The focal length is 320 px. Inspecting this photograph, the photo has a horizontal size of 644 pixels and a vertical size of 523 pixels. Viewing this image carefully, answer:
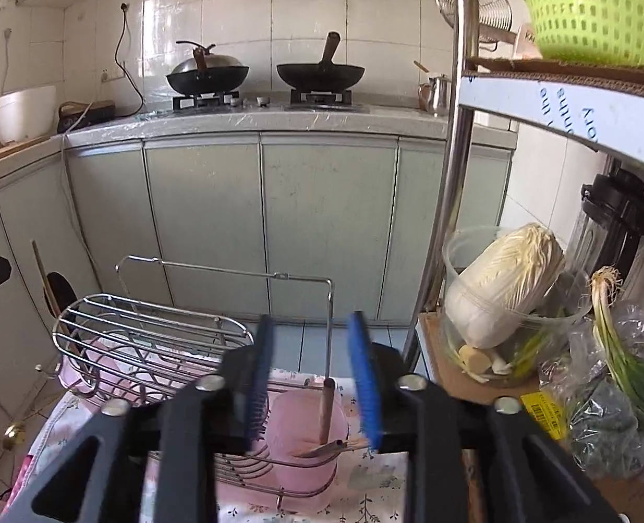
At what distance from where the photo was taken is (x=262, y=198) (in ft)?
3.134

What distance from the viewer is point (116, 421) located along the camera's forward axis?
5.9cm

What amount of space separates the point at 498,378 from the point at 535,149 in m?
0.683

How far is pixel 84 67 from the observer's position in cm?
114.4

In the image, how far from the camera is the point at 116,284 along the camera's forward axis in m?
1.172

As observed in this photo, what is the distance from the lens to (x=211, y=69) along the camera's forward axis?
88.1 cm

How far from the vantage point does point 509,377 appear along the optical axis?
15.02 inches

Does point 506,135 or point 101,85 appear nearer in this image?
point 506,135

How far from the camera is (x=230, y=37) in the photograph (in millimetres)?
1147

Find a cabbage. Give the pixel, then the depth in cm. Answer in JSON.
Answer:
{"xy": [502, 287], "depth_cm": 36.5}

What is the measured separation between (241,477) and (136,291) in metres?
1.164

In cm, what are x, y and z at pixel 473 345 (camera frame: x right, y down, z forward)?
(20.5, 11.6, 39.3)

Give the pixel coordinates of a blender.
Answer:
(614, 219)

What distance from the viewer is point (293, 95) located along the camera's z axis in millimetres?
1067

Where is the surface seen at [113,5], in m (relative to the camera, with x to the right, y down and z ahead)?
(-1.071, -1.300, 0.986)

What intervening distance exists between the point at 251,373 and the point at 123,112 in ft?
5.786

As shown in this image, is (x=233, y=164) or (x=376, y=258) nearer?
(x=233, y=164)

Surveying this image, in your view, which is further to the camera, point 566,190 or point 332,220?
point 332,220

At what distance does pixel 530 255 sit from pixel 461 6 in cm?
35.7

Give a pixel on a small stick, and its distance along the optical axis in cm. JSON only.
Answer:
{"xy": [330, 447], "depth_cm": 19.4}

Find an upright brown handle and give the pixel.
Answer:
(326, 409)
